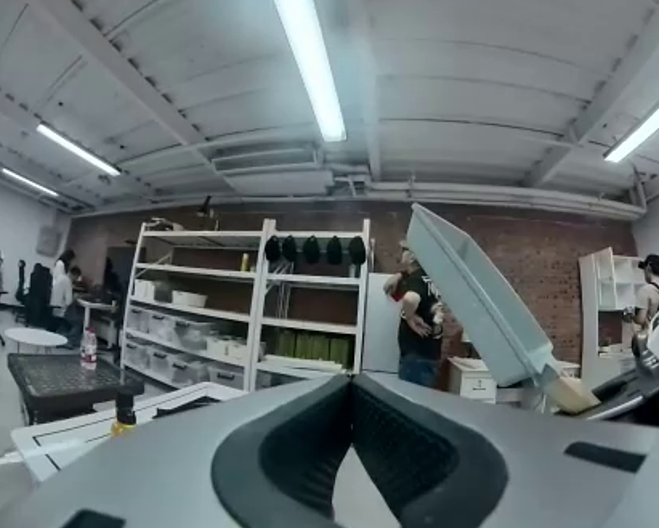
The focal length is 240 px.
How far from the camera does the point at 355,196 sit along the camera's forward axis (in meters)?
2.668

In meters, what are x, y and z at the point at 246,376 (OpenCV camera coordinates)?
(-0.767, 1.020, 2.051)

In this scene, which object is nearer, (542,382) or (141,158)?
(542,382)

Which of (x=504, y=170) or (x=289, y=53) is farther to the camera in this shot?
(x=504, y=170)

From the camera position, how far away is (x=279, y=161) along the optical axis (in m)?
2.397

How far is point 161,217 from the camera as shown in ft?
11.788

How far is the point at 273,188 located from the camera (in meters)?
2.849

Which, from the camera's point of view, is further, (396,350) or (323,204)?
(323,204)

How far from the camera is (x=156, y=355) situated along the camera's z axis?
2362 mm

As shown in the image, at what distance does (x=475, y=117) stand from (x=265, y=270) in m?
2.367

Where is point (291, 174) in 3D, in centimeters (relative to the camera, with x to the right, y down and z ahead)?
(-42.0, -96.1, 249.1)

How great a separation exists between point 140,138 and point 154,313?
2.114 metres

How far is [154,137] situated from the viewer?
93.20 inches

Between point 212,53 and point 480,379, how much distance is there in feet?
10.839

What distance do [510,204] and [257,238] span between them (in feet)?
9.250

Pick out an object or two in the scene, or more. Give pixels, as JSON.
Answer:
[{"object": "pan", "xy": [480, 294]}]

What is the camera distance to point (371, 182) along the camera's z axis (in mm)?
2452

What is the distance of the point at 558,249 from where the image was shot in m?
2.196
